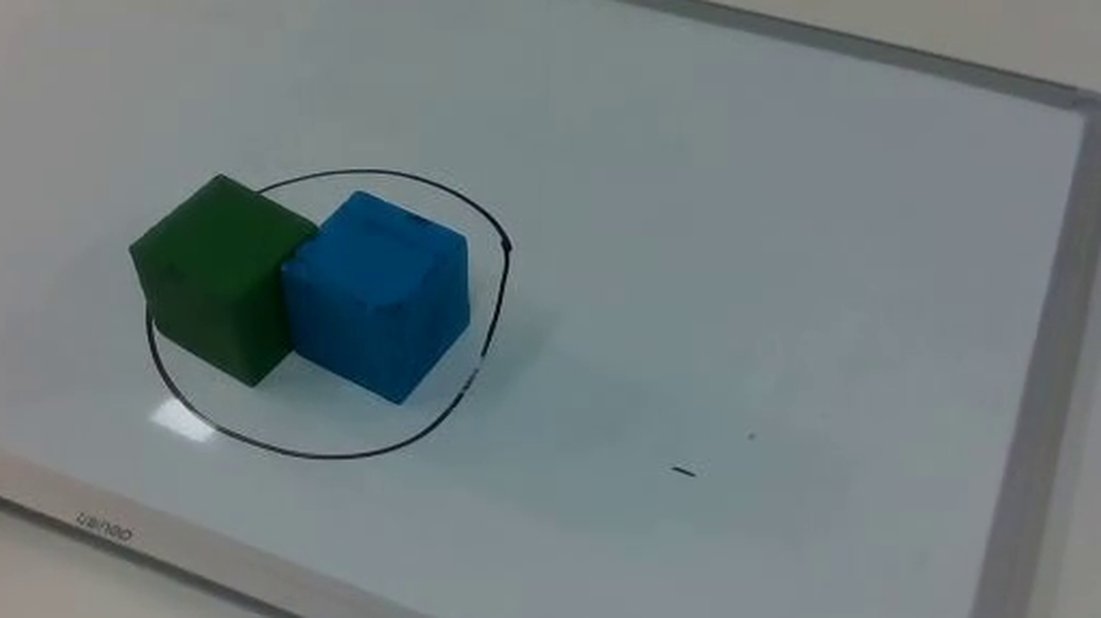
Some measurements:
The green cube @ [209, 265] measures 56 millimetres across.
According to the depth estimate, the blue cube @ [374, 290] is 455 millimetres from the camera.
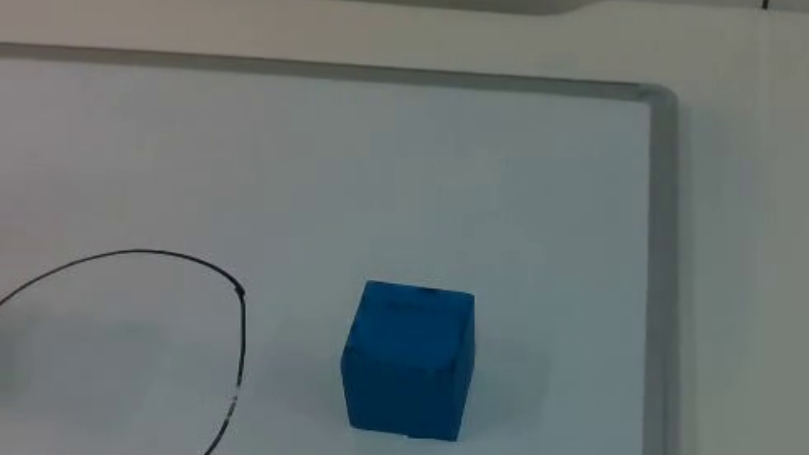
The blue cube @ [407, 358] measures 58 millimetres across.
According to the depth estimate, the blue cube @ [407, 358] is 417 millimetres from the camera.
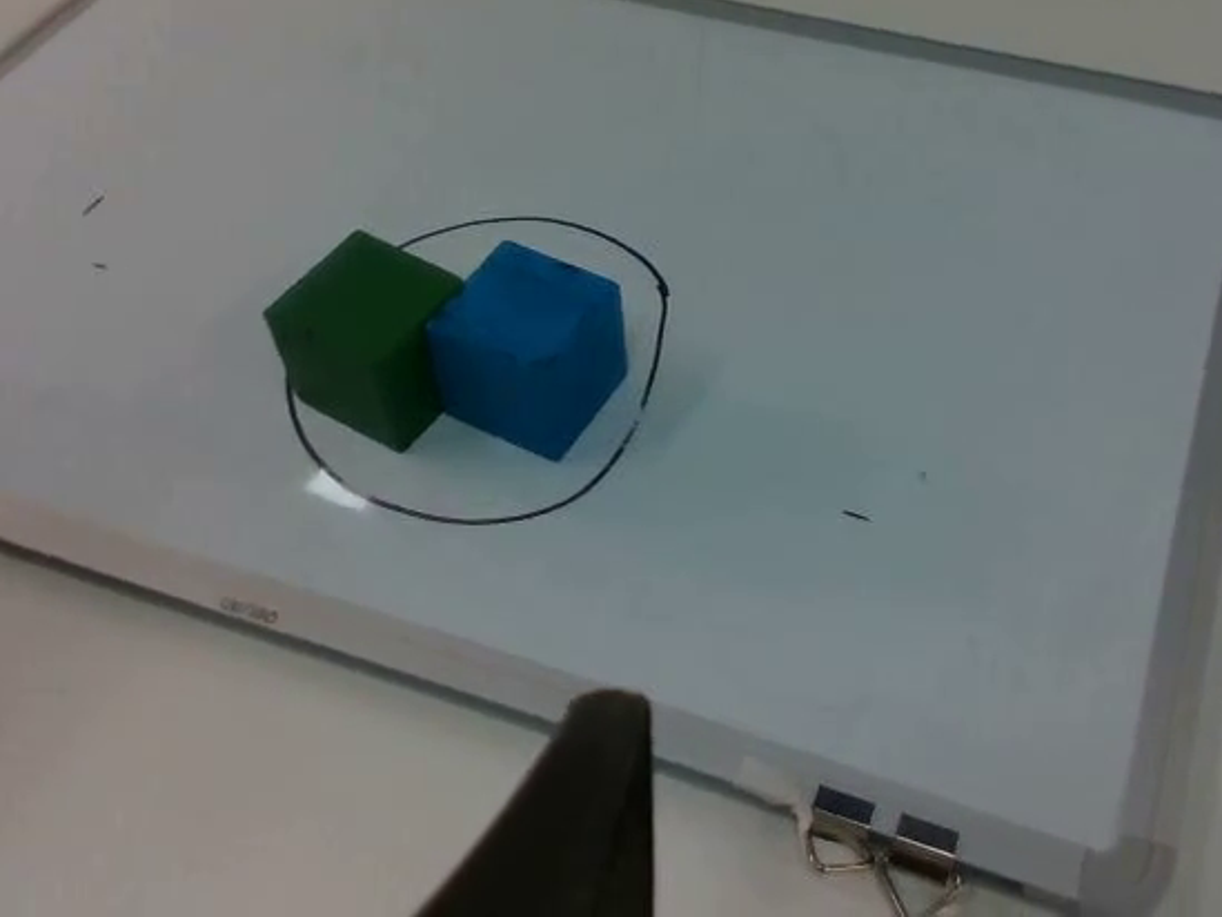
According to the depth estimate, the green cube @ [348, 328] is 461 millimetres from the camera.
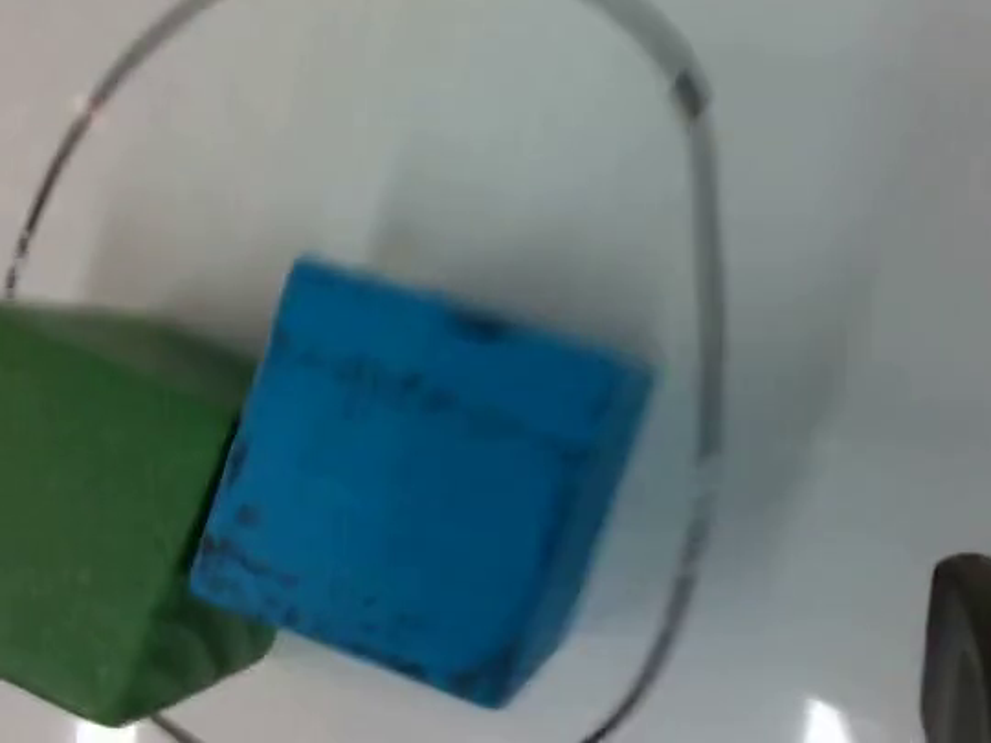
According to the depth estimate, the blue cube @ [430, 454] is 170 millimetres from the camera.
